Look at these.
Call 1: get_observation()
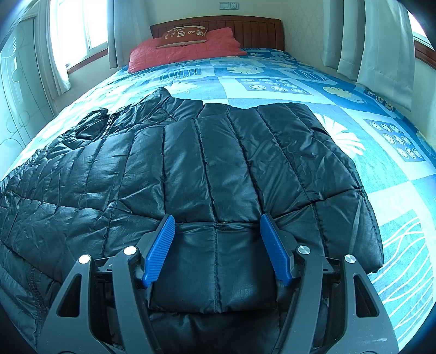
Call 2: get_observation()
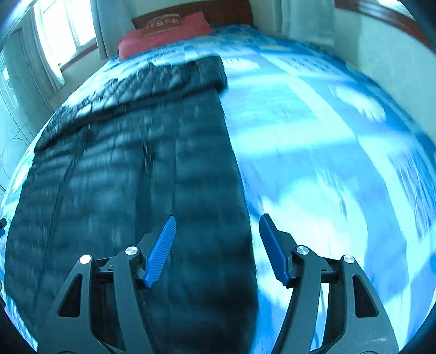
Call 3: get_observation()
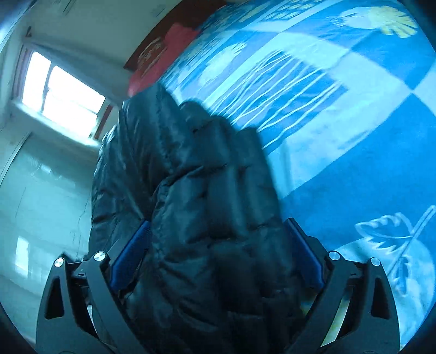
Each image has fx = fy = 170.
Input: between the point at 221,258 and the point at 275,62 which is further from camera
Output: point at 275,62
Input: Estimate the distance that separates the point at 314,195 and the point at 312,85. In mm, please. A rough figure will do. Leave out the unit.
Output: 100
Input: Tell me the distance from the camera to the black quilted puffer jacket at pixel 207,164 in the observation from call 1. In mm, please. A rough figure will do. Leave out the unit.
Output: 147
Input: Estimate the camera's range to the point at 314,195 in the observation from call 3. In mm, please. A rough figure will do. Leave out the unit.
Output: 93
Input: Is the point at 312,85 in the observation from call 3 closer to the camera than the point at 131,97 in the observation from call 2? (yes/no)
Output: yes
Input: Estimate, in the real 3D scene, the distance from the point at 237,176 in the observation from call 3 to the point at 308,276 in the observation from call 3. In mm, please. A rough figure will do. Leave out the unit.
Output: 77
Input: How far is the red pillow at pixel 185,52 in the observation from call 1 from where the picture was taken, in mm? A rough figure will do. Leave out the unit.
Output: 822
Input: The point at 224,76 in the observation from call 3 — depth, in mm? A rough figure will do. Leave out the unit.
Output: 252
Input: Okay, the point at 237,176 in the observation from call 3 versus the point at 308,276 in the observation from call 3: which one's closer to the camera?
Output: point at 308,276 in the observation from call 3
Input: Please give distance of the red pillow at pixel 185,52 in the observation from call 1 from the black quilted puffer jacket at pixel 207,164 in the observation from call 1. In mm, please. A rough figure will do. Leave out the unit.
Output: 1041
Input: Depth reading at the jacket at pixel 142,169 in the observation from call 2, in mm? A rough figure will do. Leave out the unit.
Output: 164
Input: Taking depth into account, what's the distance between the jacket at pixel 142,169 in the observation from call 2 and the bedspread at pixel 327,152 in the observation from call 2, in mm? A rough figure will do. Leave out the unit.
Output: 211
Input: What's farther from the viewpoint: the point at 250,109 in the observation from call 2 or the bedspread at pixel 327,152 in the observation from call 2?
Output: point at 250,109 in the observation from call 2
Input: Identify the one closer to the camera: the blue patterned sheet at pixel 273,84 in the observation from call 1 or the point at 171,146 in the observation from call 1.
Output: point at 171,146 in the observation from call 1
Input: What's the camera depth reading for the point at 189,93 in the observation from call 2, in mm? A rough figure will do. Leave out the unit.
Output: 236
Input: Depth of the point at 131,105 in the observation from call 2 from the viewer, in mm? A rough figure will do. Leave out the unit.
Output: 233
